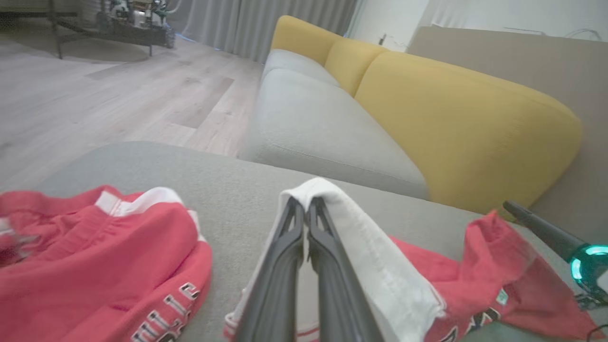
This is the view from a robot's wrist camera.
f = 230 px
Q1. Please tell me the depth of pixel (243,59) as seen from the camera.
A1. 3.21m

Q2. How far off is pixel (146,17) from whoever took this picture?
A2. 2.15m

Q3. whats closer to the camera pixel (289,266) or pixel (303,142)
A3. Pixel (289,266)

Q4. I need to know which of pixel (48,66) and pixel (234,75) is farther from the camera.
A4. Pixel (234,75)

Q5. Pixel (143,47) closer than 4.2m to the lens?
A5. Yes

